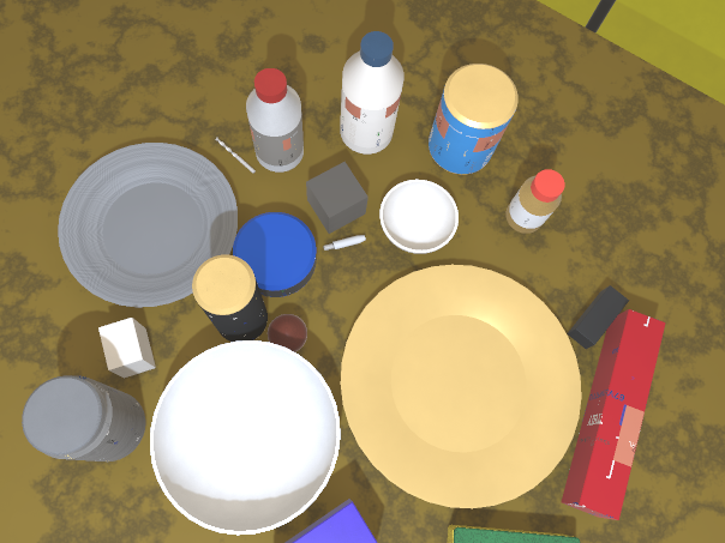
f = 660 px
**Question:** Estimate how far the bottle at (371, 95) lies from the can at (472, 118) in the physical scene.
**Answer:** 100 mm.

**Question:** Say the depth of the spot at pixel (193, 253).
**Answer:** 689 mm.

**Question:** The bottle at (371, 95) closer than 300 mm to the lens? Yes or no?
**Answer:** No.

**Question:** does the spot at pixel (432, 230) exceed 1000 mm in distance from the camera
Yes or no?
**Answer:** No.

